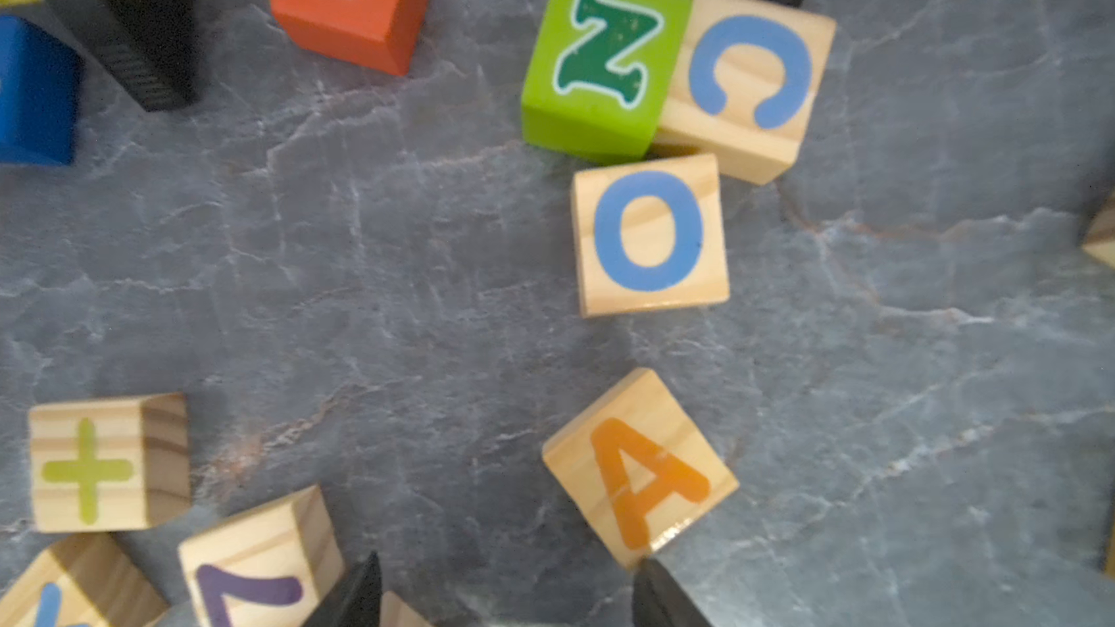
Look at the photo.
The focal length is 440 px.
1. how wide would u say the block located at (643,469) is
around 0.030 m
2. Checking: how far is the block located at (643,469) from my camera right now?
around 0.093 m
